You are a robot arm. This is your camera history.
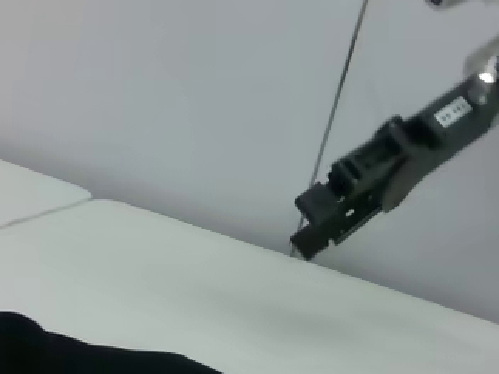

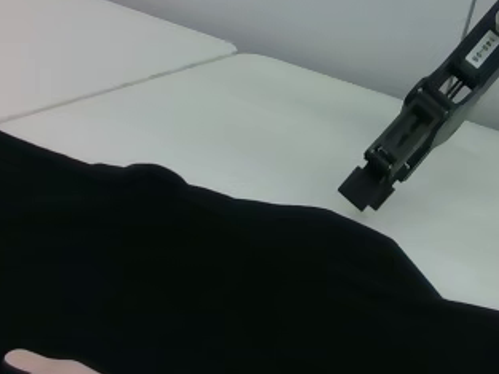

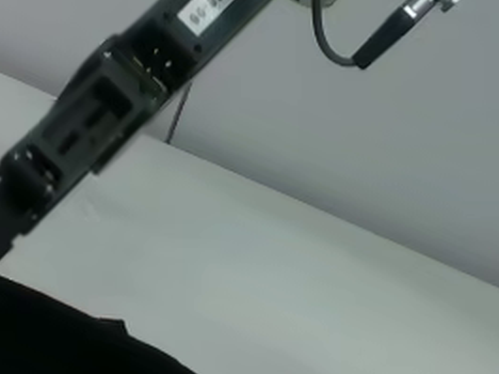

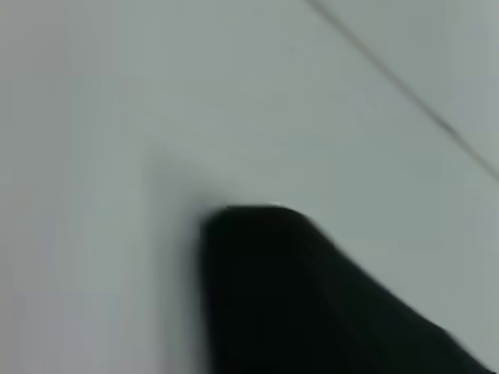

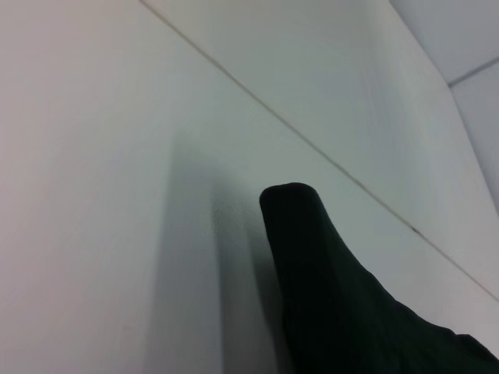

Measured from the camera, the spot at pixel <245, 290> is 9.0 inches away.
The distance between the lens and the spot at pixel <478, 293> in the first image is 32.6 inches.
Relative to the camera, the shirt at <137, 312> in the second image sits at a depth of 16.7 inches.
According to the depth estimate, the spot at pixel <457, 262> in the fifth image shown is 21.0 inches from the camera.
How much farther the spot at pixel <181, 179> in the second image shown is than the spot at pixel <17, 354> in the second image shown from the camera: 6.5 inches.
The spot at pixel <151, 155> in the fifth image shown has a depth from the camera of 8.5 inches.
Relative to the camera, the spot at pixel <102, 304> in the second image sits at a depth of 16.7 inches.
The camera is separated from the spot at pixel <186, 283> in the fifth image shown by 7.9 inches.
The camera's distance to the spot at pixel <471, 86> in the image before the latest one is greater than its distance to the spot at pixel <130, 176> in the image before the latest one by 10.8 inches.
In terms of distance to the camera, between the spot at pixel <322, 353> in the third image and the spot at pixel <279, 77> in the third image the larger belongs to the spot at pixel <279, 77> in the third image.
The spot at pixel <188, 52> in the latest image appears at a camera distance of 11.0 inches.
